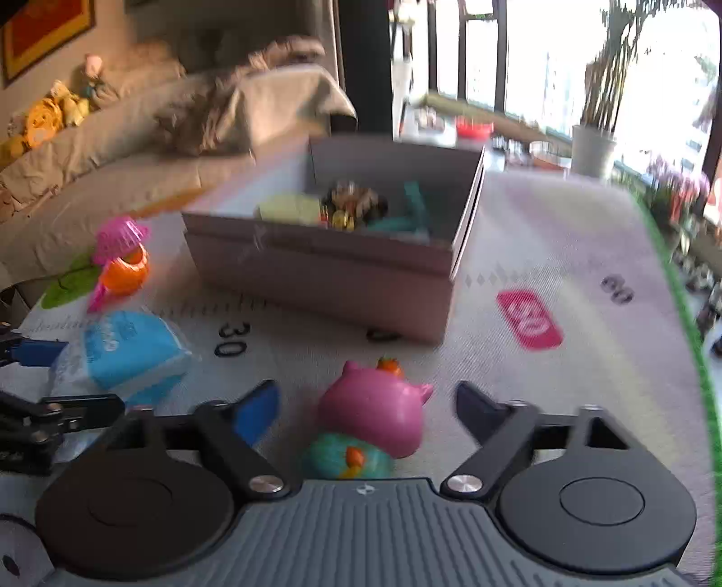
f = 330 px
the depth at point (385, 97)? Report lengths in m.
Somewhere near 1.278 m.
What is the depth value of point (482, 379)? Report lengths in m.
It's 0.180 m away.
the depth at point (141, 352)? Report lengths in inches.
Close to 6.1 in.
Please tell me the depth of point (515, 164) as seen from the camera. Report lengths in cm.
About 186.8 cm from the camera.
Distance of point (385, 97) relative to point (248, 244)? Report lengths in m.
I'd say 1.397 m.
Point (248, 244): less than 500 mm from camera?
Yep.
